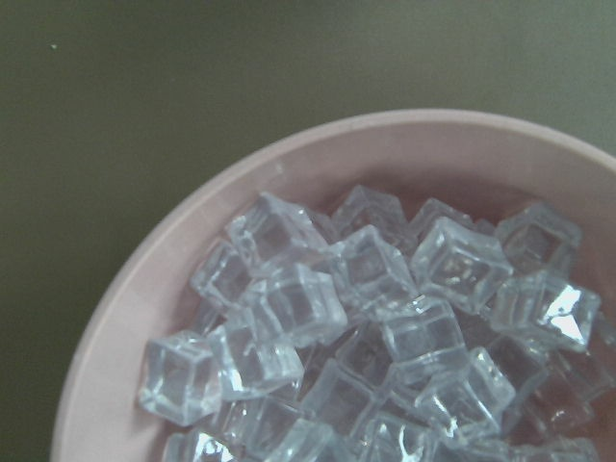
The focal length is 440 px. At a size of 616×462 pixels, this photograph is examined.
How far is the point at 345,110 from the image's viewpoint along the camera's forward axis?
0.216 m

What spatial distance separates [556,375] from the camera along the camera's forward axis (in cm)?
16.5

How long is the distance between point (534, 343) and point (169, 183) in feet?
0.552

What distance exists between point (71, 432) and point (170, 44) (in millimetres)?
173

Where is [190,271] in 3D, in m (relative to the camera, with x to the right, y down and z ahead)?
(-0.039, 0.014, 0.146)

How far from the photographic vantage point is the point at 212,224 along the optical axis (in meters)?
0.133

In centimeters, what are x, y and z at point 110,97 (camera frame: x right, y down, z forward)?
(-9.5, -6.3, 21.3)

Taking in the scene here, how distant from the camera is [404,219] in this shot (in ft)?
0.555

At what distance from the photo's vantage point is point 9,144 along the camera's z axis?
0.212 m

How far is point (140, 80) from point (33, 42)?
0.054 meters

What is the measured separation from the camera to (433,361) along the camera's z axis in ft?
0.501

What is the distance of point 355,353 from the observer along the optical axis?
16.2 centimetres

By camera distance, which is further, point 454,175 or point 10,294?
point 10,294

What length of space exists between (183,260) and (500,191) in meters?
0.109

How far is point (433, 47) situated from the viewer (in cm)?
21.7

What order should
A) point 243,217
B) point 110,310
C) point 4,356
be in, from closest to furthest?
point 110,310
point 243,217
point 4,356

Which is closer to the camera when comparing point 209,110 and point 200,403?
point 200,403

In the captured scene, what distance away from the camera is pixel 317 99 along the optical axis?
0.216 metres

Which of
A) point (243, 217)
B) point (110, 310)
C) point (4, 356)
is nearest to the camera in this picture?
point (110, 310)

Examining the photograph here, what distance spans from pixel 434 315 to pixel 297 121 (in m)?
0.114

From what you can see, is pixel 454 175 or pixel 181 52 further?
pixel 181 52

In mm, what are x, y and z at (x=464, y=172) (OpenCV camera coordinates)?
(52, -19, 149)

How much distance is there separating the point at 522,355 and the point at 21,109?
0.794 ft
